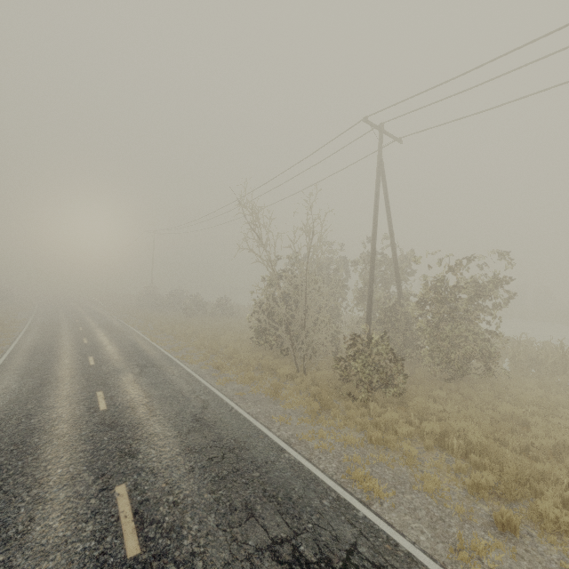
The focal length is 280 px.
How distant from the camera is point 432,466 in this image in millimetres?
6812

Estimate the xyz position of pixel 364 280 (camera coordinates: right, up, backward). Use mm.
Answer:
(5078, 255, -18156)

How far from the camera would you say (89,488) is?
5.54m

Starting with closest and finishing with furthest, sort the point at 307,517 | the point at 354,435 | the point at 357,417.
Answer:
1. the point at 307,517
2. the point at 354,435
3. the point at 357,417

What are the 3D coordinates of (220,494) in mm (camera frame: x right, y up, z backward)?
(-1221, -4039, -5465)

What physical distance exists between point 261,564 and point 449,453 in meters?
5.76

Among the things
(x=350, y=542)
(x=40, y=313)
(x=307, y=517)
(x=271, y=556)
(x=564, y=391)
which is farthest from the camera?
(x=40, y=313)

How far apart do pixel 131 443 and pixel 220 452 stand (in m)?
2.32

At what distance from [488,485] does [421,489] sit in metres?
1.36

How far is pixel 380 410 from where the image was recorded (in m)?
9.34

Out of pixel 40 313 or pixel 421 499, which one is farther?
pixel 40 313

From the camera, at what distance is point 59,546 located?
171 inches

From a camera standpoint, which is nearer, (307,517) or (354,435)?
(307,517)

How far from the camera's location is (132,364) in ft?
45.6

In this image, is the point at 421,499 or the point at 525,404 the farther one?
the point at 525,404

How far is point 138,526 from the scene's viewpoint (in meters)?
4.70

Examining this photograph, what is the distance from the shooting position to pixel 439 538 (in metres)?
4.89

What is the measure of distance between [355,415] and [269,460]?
3.27 meters

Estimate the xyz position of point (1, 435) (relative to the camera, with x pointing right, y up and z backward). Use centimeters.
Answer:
(-743, -396, -747)

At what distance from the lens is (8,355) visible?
1551 centimetres

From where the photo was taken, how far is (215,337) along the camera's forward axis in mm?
19953

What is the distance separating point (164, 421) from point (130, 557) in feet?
13.9
